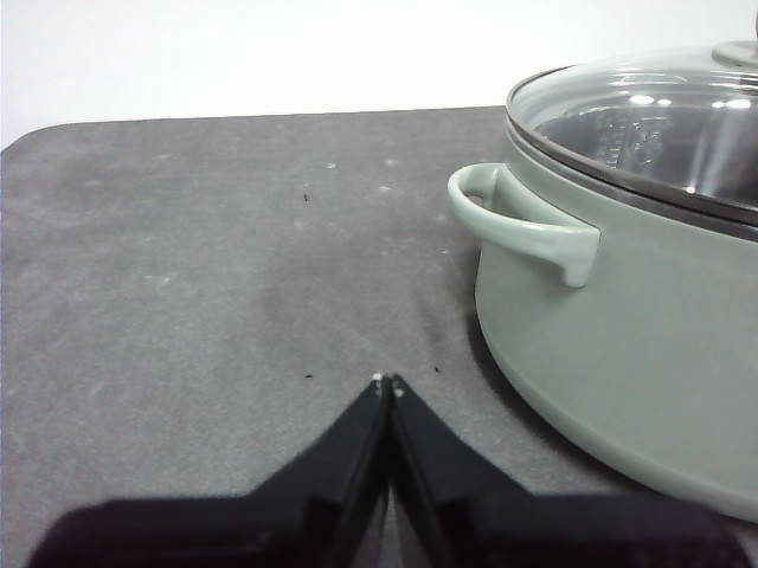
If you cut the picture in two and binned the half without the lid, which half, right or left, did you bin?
Left

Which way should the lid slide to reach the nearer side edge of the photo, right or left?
Right

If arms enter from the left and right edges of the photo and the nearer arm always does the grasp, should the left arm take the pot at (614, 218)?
No

